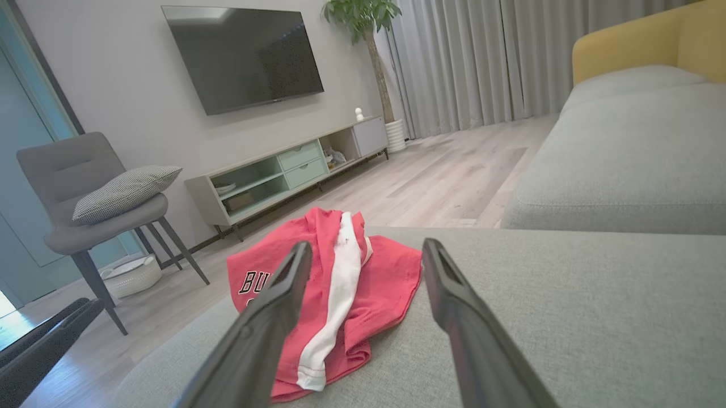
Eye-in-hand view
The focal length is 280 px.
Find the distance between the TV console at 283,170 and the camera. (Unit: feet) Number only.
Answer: 7.0
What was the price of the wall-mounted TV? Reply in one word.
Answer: Unknown
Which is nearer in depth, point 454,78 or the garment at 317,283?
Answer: garment at 317,283
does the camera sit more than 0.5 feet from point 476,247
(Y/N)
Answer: Y
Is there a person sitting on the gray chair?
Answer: No, nobody is sitting on the gray chair.
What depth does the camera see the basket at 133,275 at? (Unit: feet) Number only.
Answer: 5.2
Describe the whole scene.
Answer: This is a living room with a light wood floor, a wall-mounted TV above a low console, and a tall potted plant near gray curtains. A red and white garment lies on a gray cushioned surface in front of the gripper. A gray chair with a striped pillow stands on the left, and part of a sofa with a yellow back is on the right.
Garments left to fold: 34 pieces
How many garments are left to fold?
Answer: There are 34 pieces left to fold.
